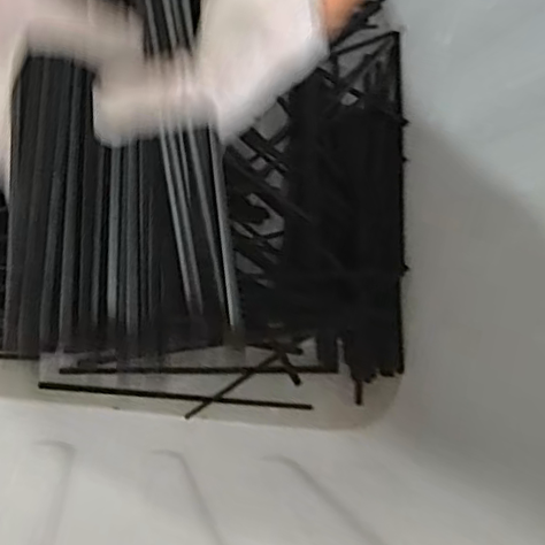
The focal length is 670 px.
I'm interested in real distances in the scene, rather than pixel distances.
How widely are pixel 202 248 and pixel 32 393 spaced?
31.3 cm

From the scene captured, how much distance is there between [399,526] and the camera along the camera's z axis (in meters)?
0.44

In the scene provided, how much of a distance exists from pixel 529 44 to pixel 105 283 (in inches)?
14.51

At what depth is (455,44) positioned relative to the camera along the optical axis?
0.61 metres

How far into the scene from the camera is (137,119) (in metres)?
0.33

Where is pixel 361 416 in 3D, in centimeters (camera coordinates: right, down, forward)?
(7.0, 12.0, 67.4)

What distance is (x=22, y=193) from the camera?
1.025ft

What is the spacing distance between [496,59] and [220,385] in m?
0.36

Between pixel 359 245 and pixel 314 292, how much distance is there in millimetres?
60

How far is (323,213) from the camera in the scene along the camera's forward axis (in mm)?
653

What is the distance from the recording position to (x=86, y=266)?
335 mm

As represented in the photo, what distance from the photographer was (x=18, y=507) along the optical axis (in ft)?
1.26

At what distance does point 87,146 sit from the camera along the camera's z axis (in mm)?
321

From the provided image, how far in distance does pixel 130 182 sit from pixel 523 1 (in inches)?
14.02

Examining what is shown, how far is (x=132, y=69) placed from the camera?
1.042ft

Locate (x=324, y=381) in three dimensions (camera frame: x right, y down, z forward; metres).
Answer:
(0.039, 0.090, 0.657)

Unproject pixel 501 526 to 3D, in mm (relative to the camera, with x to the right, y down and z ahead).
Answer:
(123, 137, 467)

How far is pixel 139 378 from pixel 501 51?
407mm
